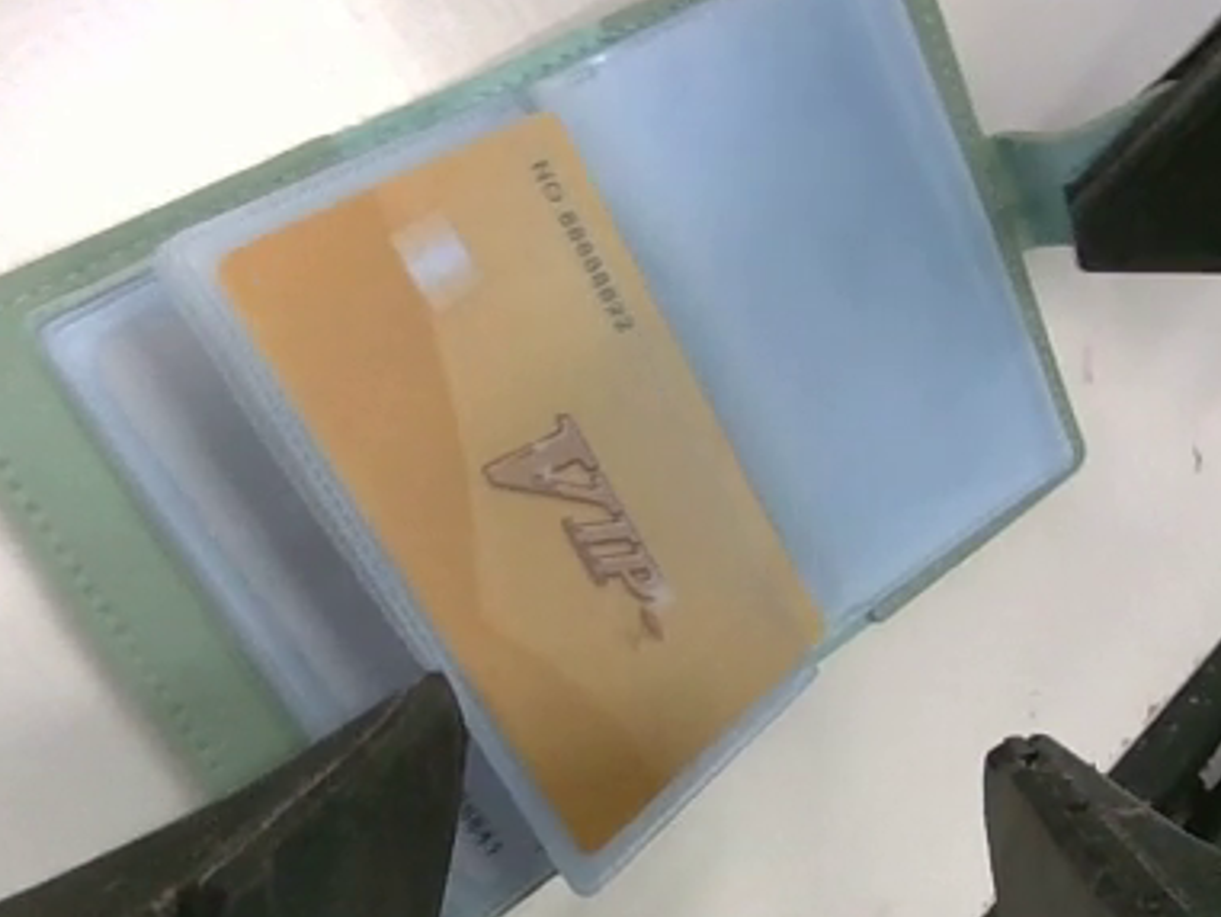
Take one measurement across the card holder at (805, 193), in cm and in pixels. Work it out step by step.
Actual size ~ 15.8 cm
Edge pixels: (115, 663), (1021, 271)
Size in the image = sqrt((1021 - 115)**2 + (663 - 271)**2) = 987 px
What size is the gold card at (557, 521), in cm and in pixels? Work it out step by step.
Actual size ~ 8.5 cm
Edge pixels: (380, 182), (685, 765)
Size in the image = sqrt((685 - 380)**2 + (765 - 182)**2) = 658 px
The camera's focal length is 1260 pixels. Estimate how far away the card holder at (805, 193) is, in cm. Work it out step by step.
Depth = focal length * actual size / size in the image = 1260 * 15.8 / 987 = 20.2 cm
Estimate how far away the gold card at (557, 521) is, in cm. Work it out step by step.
Depth = focal length * actual size / size in the image = 1260 * 8.5 / 658 = 16.3 cm
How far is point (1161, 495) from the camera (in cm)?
25.6
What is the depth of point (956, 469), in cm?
21.9
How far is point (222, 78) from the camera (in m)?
0.161
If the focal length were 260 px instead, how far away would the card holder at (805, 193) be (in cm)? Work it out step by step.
Depth = focal length * actual size / size in the image = 260 * 15.8 / 987 = 4.2 cm
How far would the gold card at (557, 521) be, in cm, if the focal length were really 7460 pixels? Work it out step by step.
Depth = focal length * actual size / size in the image = 7460 * 8.5 / 658 = 96.4 cm
